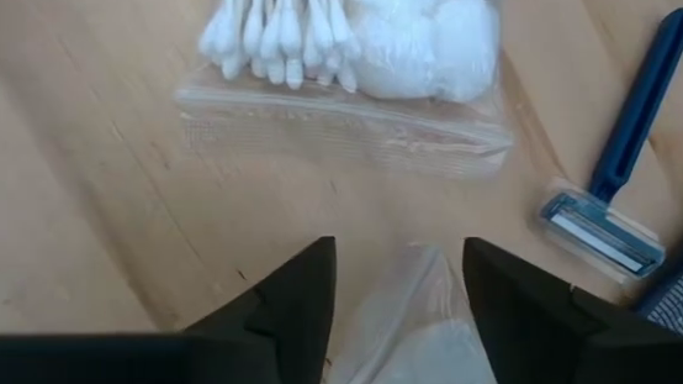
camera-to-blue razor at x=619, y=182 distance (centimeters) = 14
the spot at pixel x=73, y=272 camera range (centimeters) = 10
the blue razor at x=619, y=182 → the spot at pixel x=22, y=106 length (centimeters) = 18
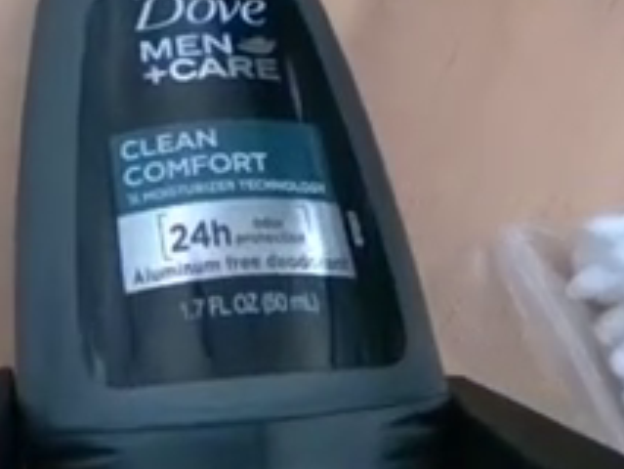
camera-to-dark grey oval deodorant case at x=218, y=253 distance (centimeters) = 9
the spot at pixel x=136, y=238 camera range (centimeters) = 9
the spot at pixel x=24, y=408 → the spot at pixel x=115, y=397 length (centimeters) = 1
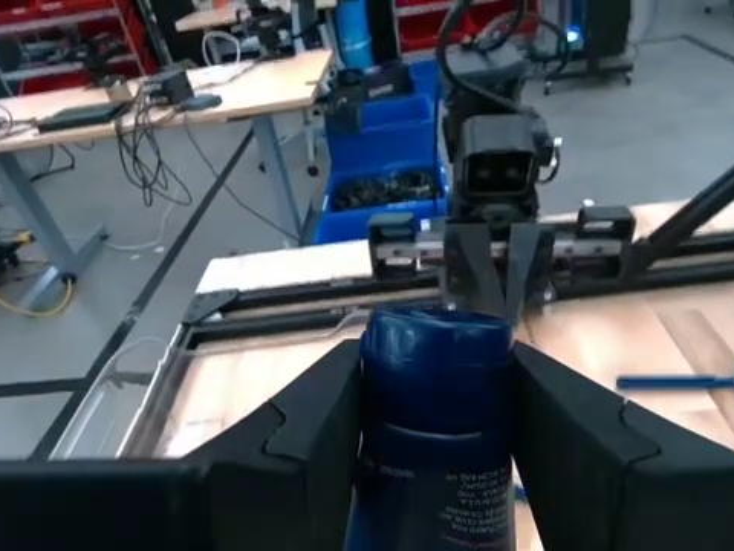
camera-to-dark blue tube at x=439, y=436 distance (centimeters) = 9
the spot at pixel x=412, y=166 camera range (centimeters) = 240
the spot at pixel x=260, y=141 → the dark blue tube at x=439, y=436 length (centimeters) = 219
